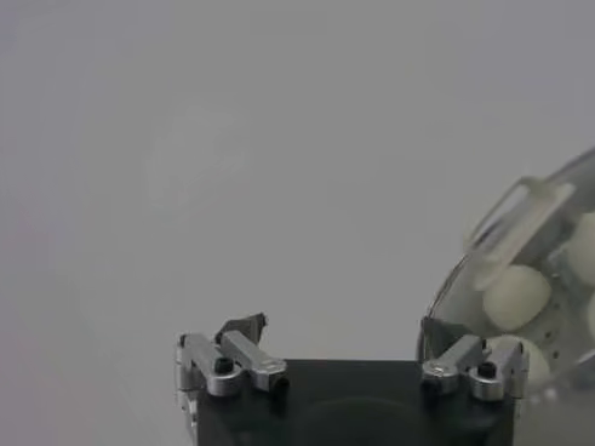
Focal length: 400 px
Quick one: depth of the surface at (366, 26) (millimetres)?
~632 mm
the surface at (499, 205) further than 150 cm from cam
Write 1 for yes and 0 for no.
0
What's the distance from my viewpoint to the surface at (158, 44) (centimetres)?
~66.7 cm
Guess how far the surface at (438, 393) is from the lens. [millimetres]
~147 mm
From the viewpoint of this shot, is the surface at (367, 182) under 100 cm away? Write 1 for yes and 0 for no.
1
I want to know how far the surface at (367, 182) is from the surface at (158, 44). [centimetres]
~40.9 cm
